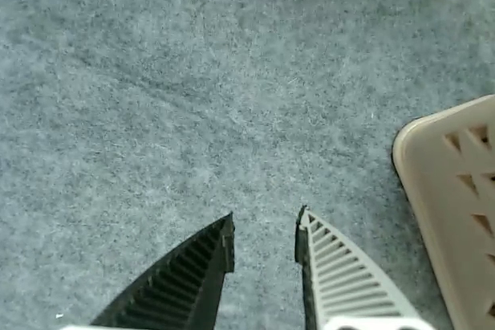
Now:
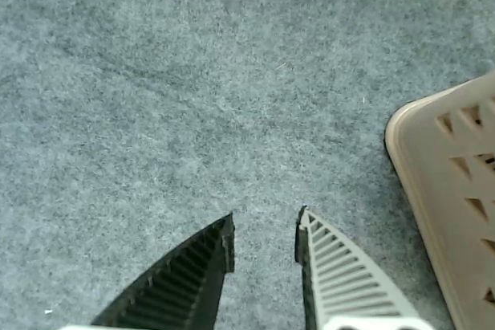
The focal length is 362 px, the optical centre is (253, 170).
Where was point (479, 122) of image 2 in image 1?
[486, 141]
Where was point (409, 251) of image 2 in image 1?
[414, 264]
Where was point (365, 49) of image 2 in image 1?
[374, 66]
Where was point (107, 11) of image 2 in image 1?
[125, 24]
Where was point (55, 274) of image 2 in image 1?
[67, 278]
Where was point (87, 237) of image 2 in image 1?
[100, 243]
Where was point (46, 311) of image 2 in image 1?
[57, 316]
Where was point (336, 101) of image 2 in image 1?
[345, 116]
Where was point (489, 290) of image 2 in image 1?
[493, 304]
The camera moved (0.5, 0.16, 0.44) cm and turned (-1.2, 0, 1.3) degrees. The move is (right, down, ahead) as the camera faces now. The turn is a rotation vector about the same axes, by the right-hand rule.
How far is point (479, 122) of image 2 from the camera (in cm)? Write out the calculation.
In image 1: (486, 141)
Lens distortion: small
Corrected for the turn = (486, 141) rotated by (1.2, 0, -1.3) degrees = (486, 128)
Parallax in x = 486 − 479 = 7 px, too small to triangulate
Depth by eye ≈ 11.3 cm
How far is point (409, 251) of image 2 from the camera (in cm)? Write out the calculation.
In image 1: (414, 264)
Lens distortion: small
Corrected for the turn = (414, 264) rotated by (1.2, 0, -1.3) degrees = (415, 252)
Parallax in x = 415 − 409 = 6 px, too small to triangulate
Depth by eye ≈ 17.4 cm
